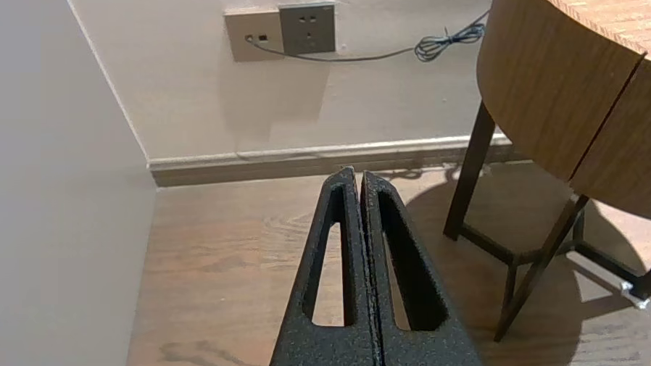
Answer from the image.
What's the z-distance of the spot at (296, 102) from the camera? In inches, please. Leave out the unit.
34.5

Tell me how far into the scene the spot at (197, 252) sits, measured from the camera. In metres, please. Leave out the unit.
0.907

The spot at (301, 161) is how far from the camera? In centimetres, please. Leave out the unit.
99.4

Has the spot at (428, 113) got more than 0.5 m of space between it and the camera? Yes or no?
Yes

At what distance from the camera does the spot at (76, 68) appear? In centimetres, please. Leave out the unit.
68.9

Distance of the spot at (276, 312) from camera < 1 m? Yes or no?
Yes

